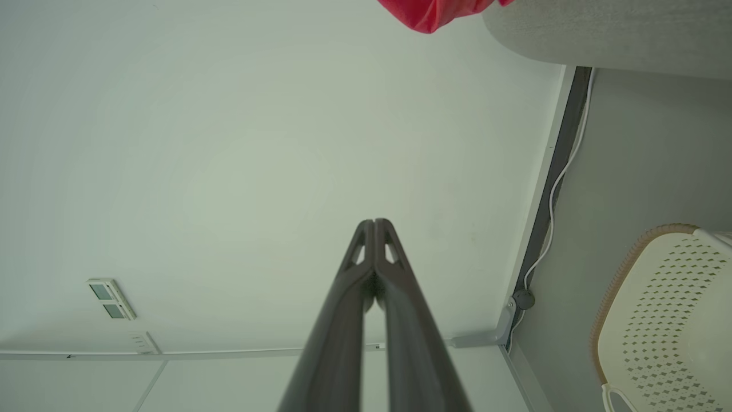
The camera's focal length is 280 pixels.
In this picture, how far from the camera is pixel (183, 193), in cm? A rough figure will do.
64 cm.
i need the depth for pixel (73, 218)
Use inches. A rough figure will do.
26 in.
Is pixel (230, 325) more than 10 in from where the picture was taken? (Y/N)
Y.
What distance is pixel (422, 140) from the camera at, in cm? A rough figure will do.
61 cm.
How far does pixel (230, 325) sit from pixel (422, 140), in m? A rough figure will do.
0.77 m.
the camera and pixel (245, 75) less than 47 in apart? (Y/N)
Y.
